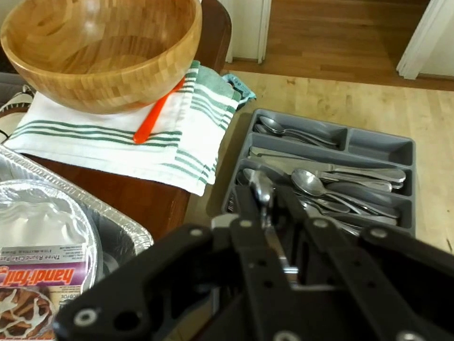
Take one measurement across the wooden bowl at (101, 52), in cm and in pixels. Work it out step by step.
Actual span ≈ 23.5 cm
Edges: (8, 56), (193, 56)
Span in the image = 193 − 8 = 185 px
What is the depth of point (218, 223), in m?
0.138
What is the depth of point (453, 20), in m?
1.784
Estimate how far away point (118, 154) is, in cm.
50.4
